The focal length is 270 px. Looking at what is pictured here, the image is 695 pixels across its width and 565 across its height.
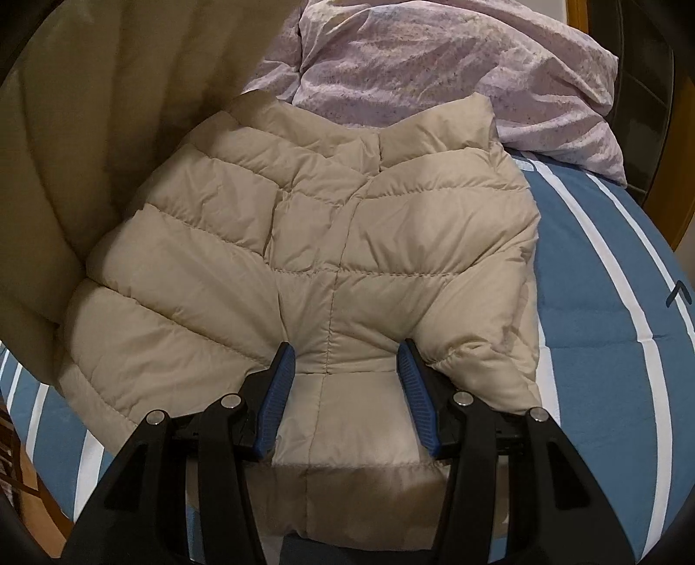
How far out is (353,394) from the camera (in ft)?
0.352

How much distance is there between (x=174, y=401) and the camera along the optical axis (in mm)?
85

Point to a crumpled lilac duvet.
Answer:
[435, 57]

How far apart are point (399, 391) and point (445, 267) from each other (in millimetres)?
57

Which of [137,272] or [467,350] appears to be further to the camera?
[137,272]

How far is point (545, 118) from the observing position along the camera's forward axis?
0.245m

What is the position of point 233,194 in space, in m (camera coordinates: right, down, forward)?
(-0.065, -0.049, 0.138)

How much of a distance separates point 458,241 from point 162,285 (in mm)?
136

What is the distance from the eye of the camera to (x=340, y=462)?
81 millimetres

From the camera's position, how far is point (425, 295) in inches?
4.40

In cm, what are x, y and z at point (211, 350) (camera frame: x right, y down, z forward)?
(-6.0, 3.1, 10.5)

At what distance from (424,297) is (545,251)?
0.141 metres

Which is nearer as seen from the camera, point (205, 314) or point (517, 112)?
point (205, 314)

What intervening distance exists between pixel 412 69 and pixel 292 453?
40.7 cm

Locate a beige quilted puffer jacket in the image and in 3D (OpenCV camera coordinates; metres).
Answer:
(348,244), at (0.001, -0.019, 0.134)

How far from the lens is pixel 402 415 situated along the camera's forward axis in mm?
95

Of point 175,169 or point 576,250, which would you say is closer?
point 175,169

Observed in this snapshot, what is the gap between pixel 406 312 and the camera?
115 mm

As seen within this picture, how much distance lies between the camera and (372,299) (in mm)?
120
